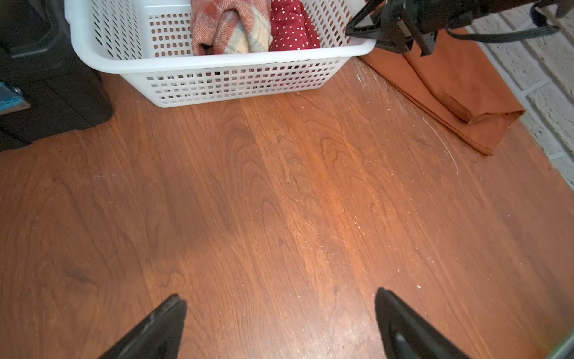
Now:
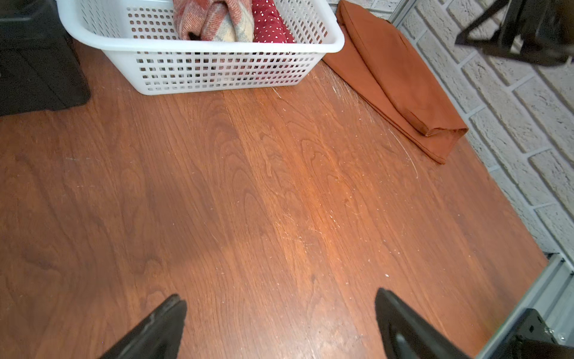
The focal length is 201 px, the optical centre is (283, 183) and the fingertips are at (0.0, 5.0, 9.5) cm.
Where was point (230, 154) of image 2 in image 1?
[246, 161]
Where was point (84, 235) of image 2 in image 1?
[114, 250]
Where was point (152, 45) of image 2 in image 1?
[163, 64]
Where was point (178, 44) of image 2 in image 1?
[187, 61]
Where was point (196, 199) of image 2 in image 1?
[214, 210]
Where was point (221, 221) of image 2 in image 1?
[240, 231]
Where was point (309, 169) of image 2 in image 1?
[331, 171]
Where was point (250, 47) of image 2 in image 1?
[264, 57]
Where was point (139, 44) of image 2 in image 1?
[151, 64]
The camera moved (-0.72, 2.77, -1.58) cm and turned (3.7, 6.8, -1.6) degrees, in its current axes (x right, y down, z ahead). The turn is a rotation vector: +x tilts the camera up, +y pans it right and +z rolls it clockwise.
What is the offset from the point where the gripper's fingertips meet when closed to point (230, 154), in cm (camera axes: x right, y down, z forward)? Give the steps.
Match in image 1: (246, 161)
Lens distortion: small
With the camera's turn undone = (246, 161) rotated by (-3.7, -6.8, 1.6) degrees = (221, 172)
Parallax in y = 172 - 154 = 18 px
Pixels from centre = 172 - 183 = -11 px
Depth = (focal length · move down - pixels from centre · move ahead) / parallax = (201 · 2.77 - (-11) · (-1.58)) / 18 = (556.77 - 17.38) / 18 = 539.39 / 18 = 30.0 cm
Right of the camera ≈ -7.9 cm
Down from the camera ≈ -4.1 cm
Offset = (right, down, depth) - fingertips = (-7.9, -4.1, 30.0) - (0.0, 5.0, 9.5) = (-7.9, -9.1, 20.5) cm
Is that point where the fingertips would close? no
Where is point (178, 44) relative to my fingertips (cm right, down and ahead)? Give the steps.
Match in image 1: (187, 61)
Lens distortion: small, but non-square pixels can throw off triangulation
Depth by eye ≈ 22.1 cm
Right of the camera ≈ -11.6 cm
Down from the camera ≈ -14.4 cm
Offset = (right, down, depth) - fingertips = (-11.6, -14.4, 22.1) - (0.0, 5.0, 9.5) = (-11.6, -19.4, 12.6) cm
Is that point where the fingertips would close? no
